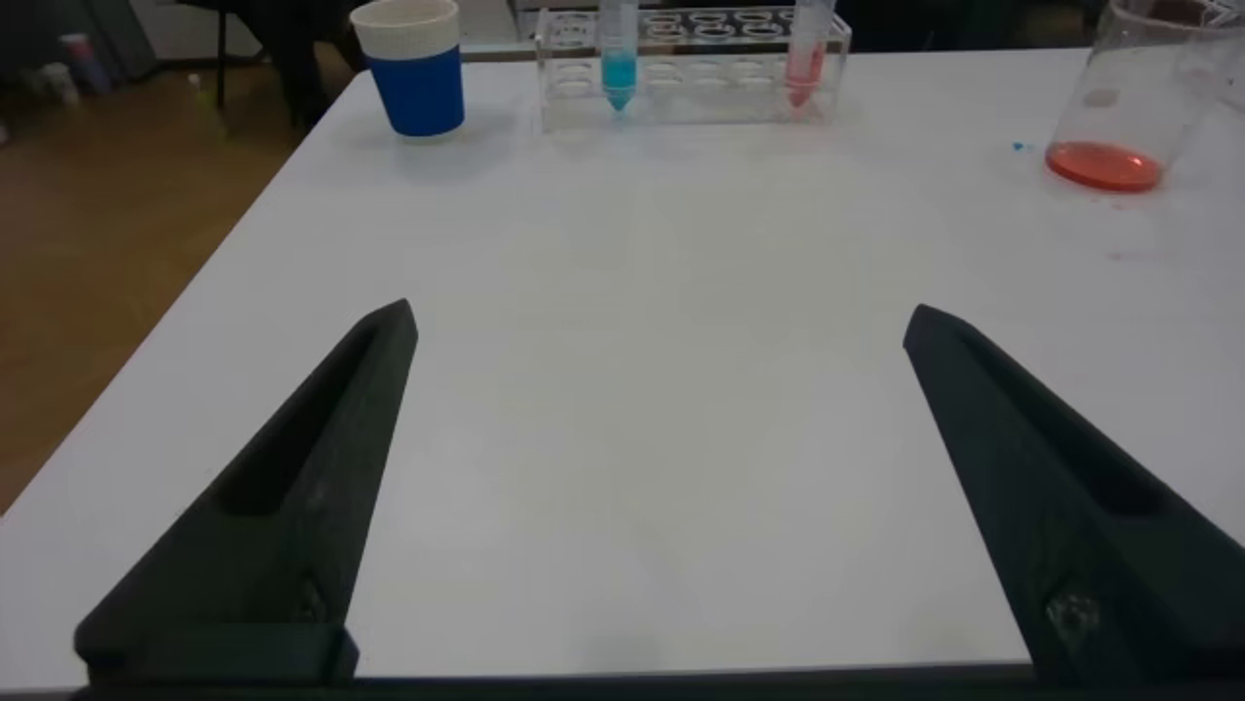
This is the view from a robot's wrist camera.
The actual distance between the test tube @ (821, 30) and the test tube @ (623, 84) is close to 15.3 centimetres.
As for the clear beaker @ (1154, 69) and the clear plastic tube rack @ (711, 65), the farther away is the clear plastic tube rack.
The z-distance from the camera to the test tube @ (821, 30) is 46.8 centimetres.
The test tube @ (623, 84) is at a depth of 49.0 centimetres.
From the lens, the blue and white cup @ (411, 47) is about 43.9 centimetres away.
